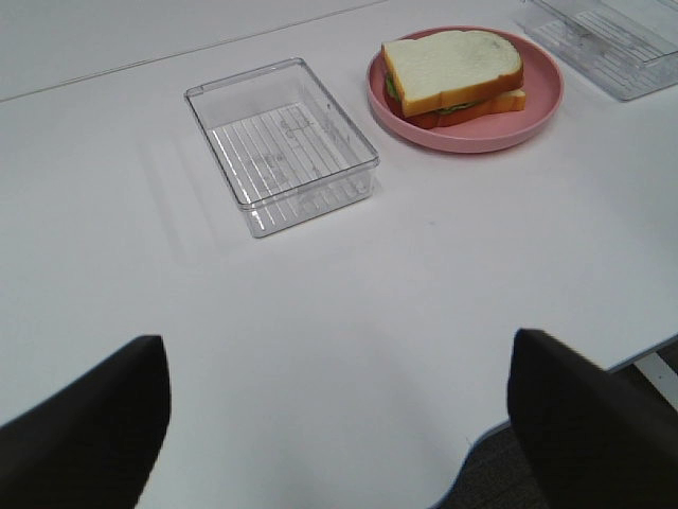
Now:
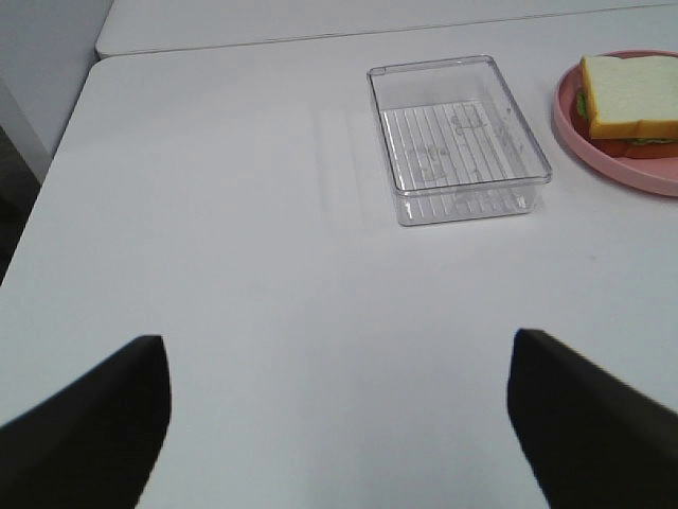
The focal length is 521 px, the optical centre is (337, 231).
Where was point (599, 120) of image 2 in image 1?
[407, 99]
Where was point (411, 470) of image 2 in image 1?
[318, 472]
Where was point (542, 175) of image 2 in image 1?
[372, 159]
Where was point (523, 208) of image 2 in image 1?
[364, 193]
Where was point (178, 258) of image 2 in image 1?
[19, 337]
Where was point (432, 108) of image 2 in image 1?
[259, 117]
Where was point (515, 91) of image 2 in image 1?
[332, 86]
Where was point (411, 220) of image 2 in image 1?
[264, 230]
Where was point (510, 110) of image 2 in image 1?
[329, 106]
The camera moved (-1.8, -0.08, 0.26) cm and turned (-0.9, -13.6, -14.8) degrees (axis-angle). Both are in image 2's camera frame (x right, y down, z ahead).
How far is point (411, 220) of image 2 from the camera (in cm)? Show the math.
Same point in image 1: (264, 230)
Lens distortion: small
With the camera's turn undone = (264, 230) rotated by (0.9, 13.6, 14.8) degrees = (391, 219)
Disparity in x = 391 - 411 = -20 px
Pixels from centre = 391 - 337 = 54 px
Depth = (focal length * move right - pixels from centre * move ahead) / disparity = (521 * (-1.8) - 54 * 0.26) / (-20) = (-937.8 - 14.04) / (-20) = -951.84 / (-20) = 47.6 cm
